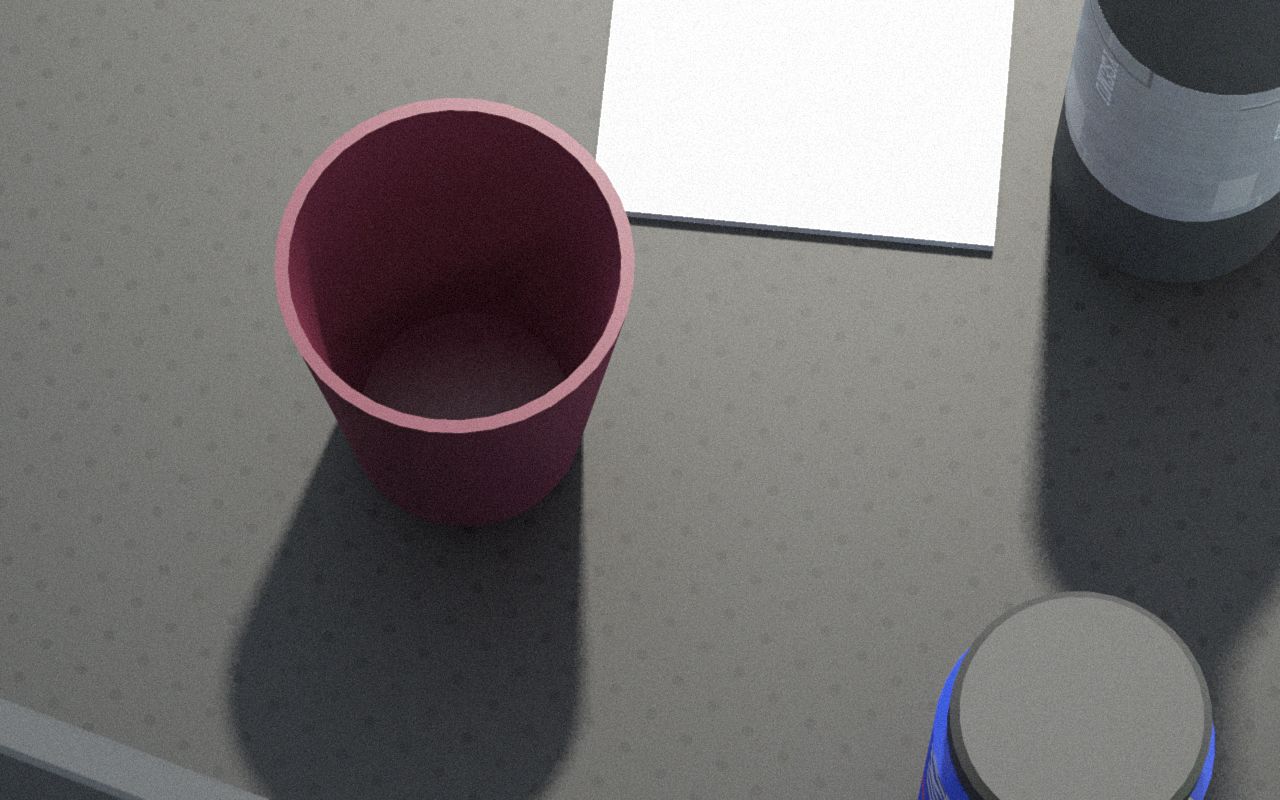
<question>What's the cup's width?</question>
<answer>Roughly 0.08 metres</answer>
